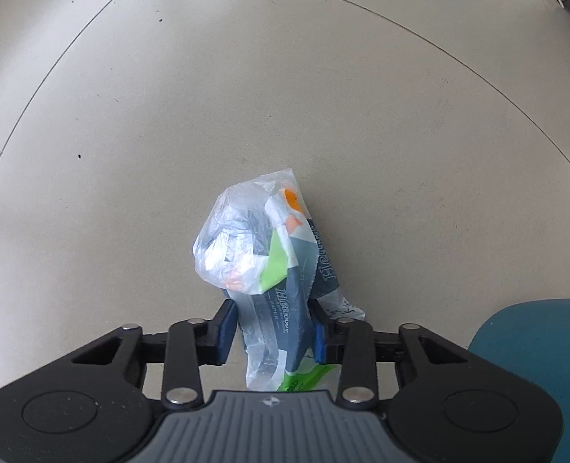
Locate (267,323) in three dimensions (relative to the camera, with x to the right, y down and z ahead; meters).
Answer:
(-0.007, 0.038, 0.120)

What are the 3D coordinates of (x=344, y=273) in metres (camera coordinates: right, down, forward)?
(0.037, 0.026, 0.180)

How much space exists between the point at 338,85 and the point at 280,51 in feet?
0.17

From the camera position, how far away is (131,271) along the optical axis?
16.5 centimetres

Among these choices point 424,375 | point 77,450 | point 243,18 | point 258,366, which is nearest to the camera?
point 77,450

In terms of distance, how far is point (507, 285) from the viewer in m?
0.19

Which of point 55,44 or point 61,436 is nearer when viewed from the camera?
point 61,436

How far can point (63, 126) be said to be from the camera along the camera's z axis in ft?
0.55

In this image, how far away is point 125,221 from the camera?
0.17m

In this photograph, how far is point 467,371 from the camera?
62mm

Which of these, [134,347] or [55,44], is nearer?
[134,347]

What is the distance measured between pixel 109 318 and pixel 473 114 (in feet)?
1.05

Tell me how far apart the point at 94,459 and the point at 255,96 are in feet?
0.67

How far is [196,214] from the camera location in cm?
17.4

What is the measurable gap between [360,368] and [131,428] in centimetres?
5.7

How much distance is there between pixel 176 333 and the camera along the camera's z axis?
0.09m

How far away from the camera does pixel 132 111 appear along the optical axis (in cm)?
17.5

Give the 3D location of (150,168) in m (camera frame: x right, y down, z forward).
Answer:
(-0.085, -0.040, 0.173)

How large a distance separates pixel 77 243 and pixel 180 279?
0.08 m

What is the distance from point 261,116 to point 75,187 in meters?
0.14

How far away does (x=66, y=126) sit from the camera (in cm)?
16.8

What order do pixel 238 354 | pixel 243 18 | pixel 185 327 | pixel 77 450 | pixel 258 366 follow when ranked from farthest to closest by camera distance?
pixel 243 18
pixel 238 354
pixel 258 366
pixel 185 327
pixel 77 450

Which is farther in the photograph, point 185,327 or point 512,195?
point 512,195
